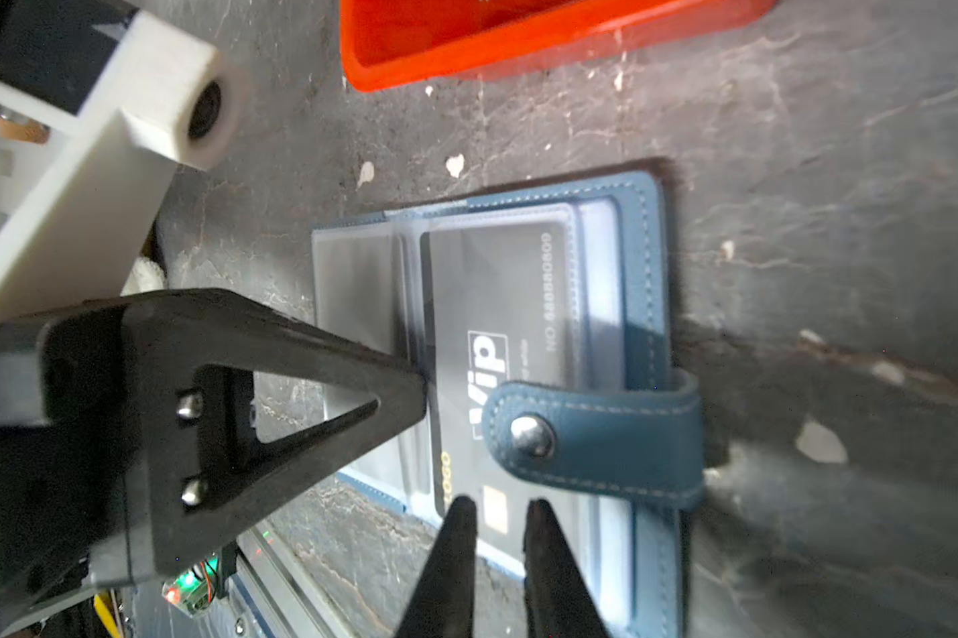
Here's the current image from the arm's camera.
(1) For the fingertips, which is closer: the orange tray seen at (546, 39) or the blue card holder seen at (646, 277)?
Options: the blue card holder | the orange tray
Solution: the blue card holder
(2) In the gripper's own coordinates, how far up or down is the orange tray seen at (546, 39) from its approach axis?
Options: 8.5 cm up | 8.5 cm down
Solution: 8.5 cm up
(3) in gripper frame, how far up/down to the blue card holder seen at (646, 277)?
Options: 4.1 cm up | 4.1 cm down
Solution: 4.1 cm up
